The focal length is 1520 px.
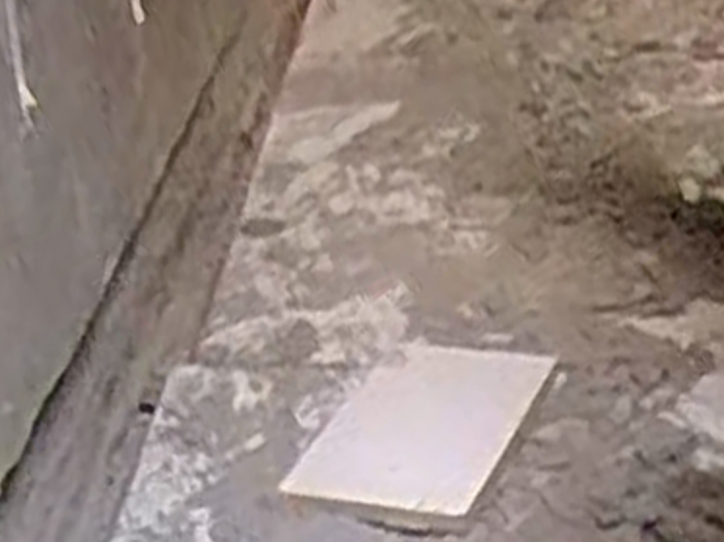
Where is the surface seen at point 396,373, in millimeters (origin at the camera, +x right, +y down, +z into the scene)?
(17, 50, 730)

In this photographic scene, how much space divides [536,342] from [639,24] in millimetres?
542

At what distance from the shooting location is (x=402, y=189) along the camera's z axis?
3.125 feet

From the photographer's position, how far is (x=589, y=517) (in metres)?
0.636

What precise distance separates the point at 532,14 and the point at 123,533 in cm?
71.4

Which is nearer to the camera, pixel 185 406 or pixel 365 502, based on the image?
pixel 365 502

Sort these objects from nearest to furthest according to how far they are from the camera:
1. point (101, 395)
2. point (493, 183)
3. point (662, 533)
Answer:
point (662, 533)
point (101, 395)
point (493, 183)

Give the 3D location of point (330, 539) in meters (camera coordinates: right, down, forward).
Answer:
(-0.013, 0.112, 0.629)

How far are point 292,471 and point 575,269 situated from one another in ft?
0.818

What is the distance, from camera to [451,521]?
0.627m

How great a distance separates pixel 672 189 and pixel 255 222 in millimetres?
260

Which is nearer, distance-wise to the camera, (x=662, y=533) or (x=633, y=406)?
(x=662, y=533)

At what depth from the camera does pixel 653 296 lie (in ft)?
2.686

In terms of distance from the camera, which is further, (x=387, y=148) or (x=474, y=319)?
(x=387, y=148)

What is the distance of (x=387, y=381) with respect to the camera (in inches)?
28.49

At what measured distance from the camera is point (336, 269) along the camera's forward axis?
86.4 centimetres

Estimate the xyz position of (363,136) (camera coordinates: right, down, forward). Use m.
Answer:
(0.001, -0.090, 1.028)

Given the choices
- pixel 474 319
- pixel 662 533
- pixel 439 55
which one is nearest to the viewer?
pixel 662 533

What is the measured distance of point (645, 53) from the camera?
1166 mm

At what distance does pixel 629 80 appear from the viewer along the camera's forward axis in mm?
1106

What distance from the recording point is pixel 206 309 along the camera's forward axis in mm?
812

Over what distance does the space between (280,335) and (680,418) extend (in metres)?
0.210

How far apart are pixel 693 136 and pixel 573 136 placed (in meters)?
0.082
